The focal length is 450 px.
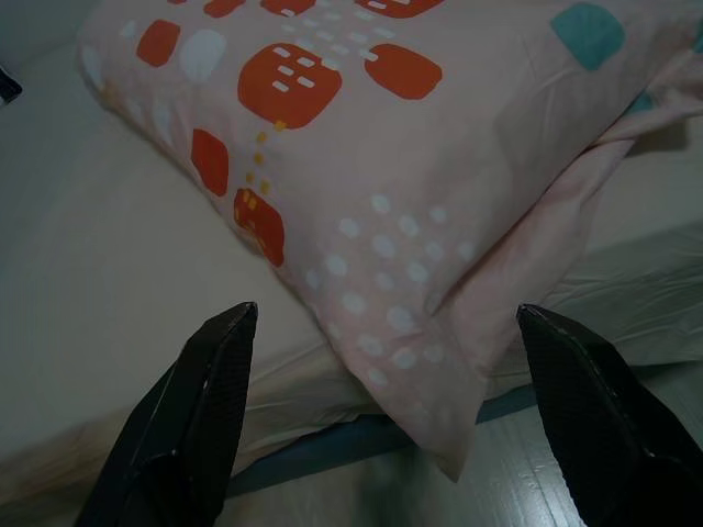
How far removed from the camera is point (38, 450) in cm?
43.4

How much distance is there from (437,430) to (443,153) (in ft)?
0.594

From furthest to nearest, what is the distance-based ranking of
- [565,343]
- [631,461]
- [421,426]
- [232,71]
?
[232,71] → [421,426] → [565,343] → [631,461]

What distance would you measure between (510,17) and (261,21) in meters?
0.205

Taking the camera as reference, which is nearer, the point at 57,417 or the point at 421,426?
the point at 421,426

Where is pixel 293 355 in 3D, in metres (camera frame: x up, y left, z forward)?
(-0.083, 0.051, 0.384)

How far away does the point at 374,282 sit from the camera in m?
0.276

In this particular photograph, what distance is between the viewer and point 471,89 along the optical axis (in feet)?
0.987

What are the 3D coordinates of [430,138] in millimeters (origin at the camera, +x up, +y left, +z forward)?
(78, -50, 291)

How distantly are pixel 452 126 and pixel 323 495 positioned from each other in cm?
68.4

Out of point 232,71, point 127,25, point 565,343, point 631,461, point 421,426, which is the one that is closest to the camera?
point 631,461

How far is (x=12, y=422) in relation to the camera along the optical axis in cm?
45.1

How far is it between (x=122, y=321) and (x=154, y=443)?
0.450m

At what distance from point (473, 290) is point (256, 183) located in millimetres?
181

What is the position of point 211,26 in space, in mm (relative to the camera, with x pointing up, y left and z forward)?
(211, 129, 404)

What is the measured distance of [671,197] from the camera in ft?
1.222

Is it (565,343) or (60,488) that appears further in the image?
(60,488)

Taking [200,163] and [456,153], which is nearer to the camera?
[456,153]

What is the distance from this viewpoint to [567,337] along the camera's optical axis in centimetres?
9.1

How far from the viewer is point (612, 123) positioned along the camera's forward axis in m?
0.368

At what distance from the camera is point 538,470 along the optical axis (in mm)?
653

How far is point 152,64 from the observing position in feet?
1.411

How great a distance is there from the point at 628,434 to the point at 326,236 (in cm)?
23.3
